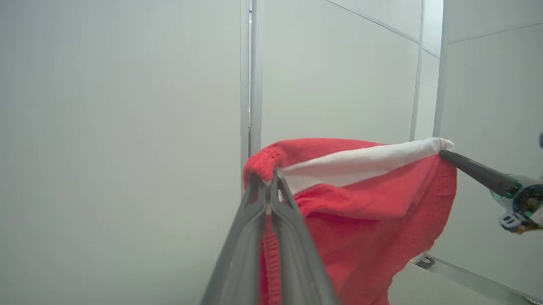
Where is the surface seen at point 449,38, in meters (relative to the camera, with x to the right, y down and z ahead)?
(0.853, -0.591, 0.951)

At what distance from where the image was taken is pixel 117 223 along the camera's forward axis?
0.513 metres

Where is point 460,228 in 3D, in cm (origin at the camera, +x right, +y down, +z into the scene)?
(91.4, 32.7, 97.0)

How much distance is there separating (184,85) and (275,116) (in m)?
0.300

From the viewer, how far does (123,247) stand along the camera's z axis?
526 mm

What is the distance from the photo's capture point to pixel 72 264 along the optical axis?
1.536 ft

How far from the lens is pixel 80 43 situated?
42.7 centimetres

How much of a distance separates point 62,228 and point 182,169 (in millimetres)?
294

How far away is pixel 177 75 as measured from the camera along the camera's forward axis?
0.544m

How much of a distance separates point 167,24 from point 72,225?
53.4cm

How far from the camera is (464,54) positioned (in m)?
0.902

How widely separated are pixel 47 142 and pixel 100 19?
0.959 ft

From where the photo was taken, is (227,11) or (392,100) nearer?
(227,11)

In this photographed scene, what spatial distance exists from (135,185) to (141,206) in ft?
0.190

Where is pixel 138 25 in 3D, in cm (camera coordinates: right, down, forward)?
(-31.5, -32.4, 47.7)

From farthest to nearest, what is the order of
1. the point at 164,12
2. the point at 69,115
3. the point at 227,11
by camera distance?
the point at 227,11 → the point at 164,12 → the point at 69,115

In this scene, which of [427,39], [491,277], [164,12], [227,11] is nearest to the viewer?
[164,12]

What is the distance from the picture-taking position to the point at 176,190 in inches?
22.95

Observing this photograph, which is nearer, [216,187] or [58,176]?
[58,176]

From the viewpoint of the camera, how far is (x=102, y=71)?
0.458 meters

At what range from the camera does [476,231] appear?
0.913 meters

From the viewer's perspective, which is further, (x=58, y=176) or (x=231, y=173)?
(x=231, y=173)

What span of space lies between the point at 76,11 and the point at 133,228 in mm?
511
